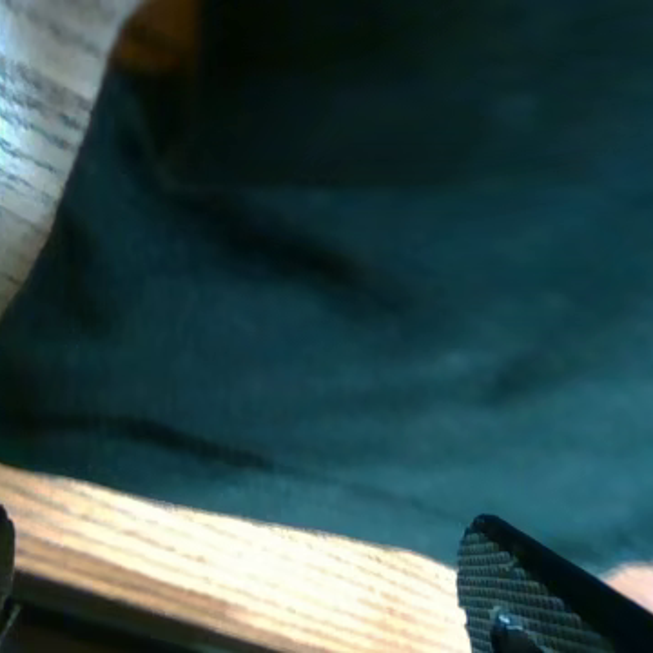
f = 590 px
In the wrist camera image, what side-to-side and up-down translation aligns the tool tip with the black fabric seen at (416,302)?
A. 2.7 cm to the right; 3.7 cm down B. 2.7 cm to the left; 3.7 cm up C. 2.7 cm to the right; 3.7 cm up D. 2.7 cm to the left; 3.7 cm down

C

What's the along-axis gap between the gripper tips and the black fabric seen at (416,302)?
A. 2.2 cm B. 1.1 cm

B

